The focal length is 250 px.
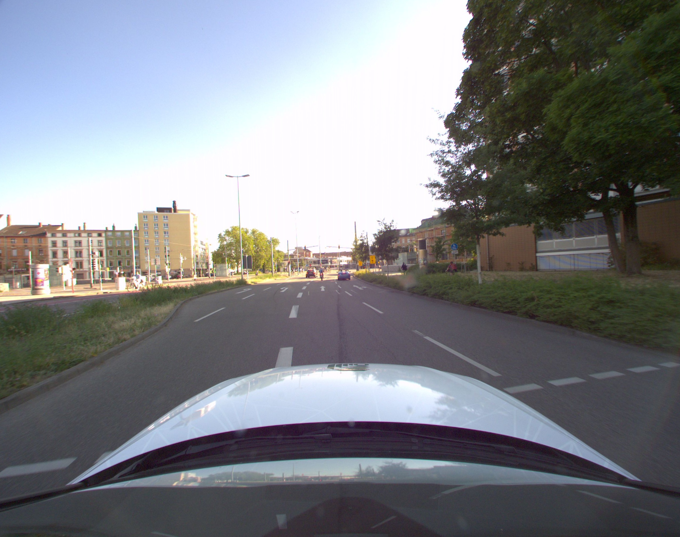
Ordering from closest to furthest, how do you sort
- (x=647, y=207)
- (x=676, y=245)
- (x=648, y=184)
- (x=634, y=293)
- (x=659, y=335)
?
(x=659, y=335)
(x=634, y=293)
(x=648, y=184)
(x=676, y=245)
(x=647, y=207)

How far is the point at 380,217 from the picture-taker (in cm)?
2070

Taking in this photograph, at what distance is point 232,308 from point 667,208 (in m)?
28.4

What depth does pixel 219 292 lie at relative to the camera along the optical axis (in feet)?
61.1

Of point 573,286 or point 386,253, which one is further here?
point 386,253

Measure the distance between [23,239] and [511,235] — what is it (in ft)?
412

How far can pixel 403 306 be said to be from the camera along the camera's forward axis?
10.0 meters

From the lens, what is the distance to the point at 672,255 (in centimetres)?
1746

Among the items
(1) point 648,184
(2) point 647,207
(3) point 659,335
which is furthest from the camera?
(2) point 647,207

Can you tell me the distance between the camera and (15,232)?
256 feet

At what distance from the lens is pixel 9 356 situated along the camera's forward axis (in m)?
4.49

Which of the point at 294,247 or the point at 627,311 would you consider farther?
the point at 294,247

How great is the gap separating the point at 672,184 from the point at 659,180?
1.04 metres

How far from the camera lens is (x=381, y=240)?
19.5m

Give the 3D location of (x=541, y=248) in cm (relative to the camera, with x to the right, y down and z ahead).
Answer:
(1904, -180, 2467)

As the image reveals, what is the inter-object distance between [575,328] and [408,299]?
22.6ft

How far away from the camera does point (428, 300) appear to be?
1127 cm

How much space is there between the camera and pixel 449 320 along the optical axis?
7.09 m

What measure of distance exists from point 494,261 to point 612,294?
26121mm

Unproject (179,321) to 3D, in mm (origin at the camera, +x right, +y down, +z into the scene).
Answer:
(-5199, 1702, 8011)

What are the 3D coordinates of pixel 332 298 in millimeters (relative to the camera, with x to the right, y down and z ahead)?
(-614, 1624, 13154)

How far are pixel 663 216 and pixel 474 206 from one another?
20.0m

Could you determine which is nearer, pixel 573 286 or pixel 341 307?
pixel 573 286
